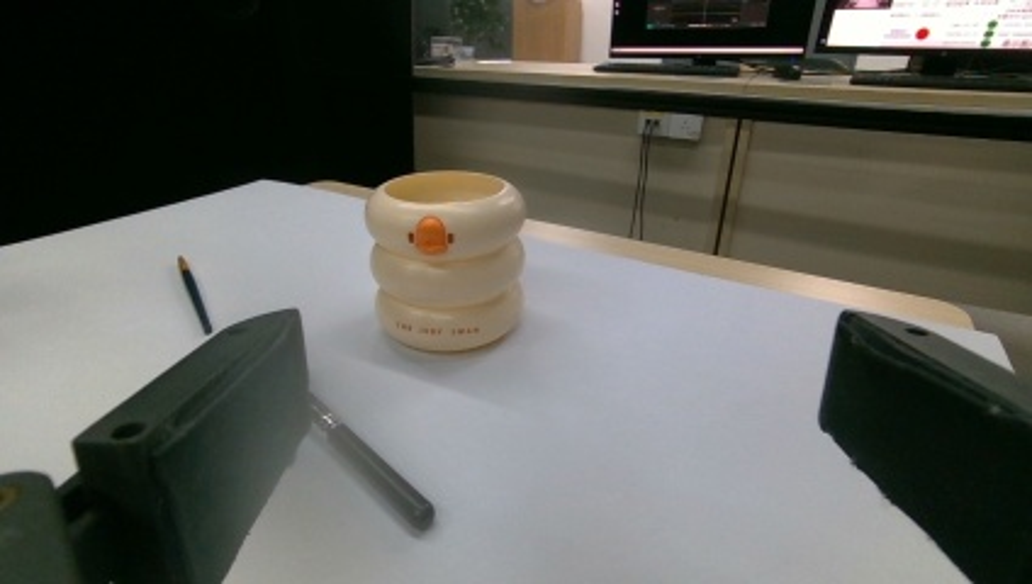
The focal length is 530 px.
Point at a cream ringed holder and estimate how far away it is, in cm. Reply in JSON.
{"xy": [446, 259], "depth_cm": 30.8}
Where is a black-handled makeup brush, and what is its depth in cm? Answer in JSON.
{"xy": [368, 465], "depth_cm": 24.3}
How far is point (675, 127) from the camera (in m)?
1.459
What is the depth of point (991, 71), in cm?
139.3
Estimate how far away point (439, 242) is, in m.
0.299
